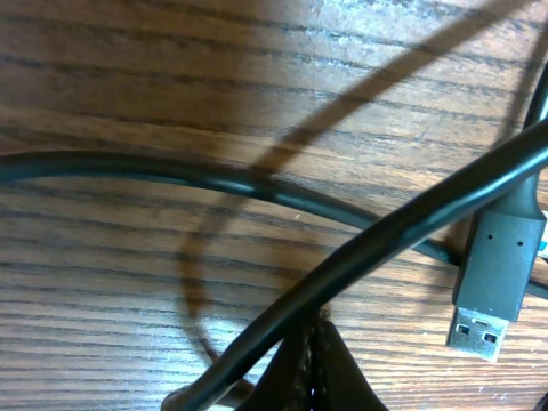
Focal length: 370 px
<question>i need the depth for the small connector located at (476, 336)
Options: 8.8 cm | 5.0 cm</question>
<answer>8.8 cm</answer>
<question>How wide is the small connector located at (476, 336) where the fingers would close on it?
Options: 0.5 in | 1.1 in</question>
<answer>0.5 in</answer>
